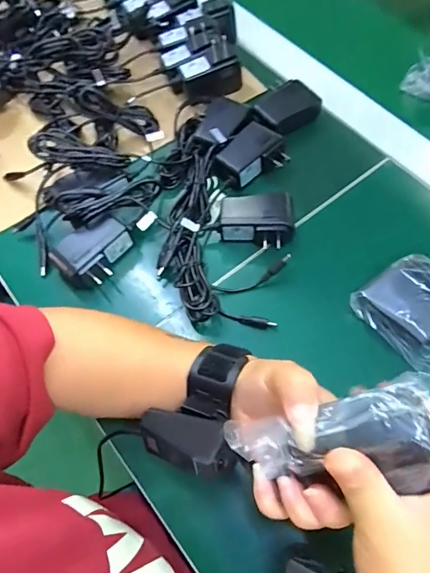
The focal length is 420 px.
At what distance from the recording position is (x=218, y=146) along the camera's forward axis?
0.458m

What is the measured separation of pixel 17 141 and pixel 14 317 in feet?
1.033

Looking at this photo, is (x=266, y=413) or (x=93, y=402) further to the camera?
(x=93, y=402)

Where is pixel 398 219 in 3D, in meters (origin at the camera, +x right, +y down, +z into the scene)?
(0.204, -0.072, 0.459)

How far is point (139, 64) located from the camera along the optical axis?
0.533 metres

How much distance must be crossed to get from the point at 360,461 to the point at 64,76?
1.762 feet

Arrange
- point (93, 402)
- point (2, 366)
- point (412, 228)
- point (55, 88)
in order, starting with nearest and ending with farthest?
point (2, 366) < point (93, 402) < point (412, 228) < point (55, 88)

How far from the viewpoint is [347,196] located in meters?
0.453

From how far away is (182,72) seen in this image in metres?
0.502

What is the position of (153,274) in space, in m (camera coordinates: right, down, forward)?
(-0.060, -0.010, 0.430)

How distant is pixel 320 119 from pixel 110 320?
0.335 metres

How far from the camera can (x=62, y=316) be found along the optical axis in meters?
0.333

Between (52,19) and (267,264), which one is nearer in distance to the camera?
(267,264)

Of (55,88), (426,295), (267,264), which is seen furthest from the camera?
(55,88)

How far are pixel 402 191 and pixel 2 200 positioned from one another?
0.437 meters

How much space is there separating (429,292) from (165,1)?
478mm

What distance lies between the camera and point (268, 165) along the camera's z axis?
457 mm

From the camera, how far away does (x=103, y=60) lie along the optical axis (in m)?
0.516

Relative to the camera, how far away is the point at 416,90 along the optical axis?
0.507m

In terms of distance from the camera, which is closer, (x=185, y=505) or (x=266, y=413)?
(x=266, y=413)

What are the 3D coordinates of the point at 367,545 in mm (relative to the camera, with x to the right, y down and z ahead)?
(76, 129, 194)

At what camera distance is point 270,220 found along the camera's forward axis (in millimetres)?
402

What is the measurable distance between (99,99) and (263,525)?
0.456m
